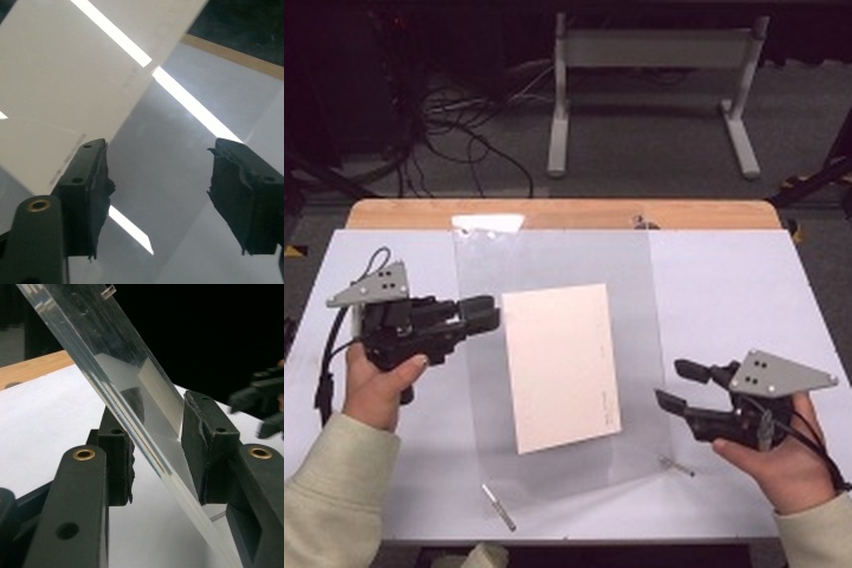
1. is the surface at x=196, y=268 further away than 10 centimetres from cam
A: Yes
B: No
A
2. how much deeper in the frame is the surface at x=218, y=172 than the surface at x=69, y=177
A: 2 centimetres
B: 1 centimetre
A
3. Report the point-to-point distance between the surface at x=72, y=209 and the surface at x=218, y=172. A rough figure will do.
5 centimetres
